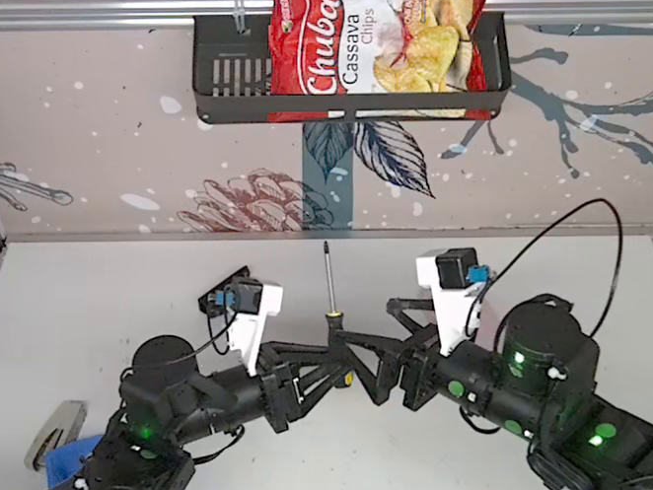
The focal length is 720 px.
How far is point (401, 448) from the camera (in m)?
0.978
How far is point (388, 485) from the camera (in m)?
0.946
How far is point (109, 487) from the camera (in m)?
0.595
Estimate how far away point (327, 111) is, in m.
0.920
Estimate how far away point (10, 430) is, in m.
0.979
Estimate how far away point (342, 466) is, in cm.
95.7
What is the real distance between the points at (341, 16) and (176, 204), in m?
0.483
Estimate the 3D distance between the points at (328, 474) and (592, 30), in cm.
71.4
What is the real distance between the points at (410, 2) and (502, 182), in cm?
43.7
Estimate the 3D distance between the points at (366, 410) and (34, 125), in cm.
74.4
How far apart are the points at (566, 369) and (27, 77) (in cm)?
88.1
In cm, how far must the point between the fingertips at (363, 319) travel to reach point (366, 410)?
10.3
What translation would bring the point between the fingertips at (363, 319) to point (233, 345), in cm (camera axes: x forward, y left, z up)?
-2.1, 13.0, -2.5
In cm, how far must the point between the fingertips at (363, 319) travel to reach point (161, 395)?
22.5
